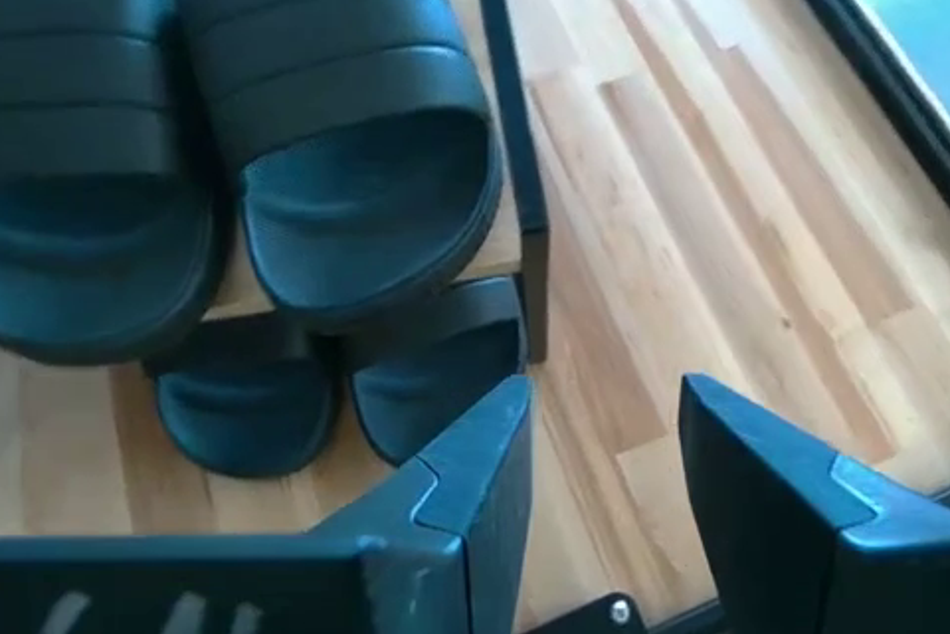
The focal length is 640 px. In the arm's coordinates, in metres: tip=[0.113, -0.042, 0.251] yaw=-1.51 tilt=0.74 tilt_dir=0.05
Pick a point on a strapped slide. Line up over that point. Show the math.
Strapped slide: pixel (329, 48)
Going straight down, the gripper lands at: (570, 501)
Error right in the image ≈ -0.085 m
Error up in the image ≈ 0.131 m
Image right, in the arm's axes = (cos(yaw), sin(yaw)) = (cos(-1.51), sin(-1.51)) = (0.061, -0.998)
Image up, in the arm's axes = (-sin(yaw), cos(yaw)) = (0.998, 0.061)
Move = error right · image right + error up · image up = -0.085 · (0.061, -0.998) + 0.131 · (0.998, 0.061) = (0.126, 0.093) m
Target = tip + move = (0.113, -0.042) + (0.126, 0.093) = (0.239, 0.051) m
Length of the move = √(0.126² + 0.093²) = 0.157 m
Lined up to begin with (within 0.02 m)? 0.157 ≥ 0.02, so no
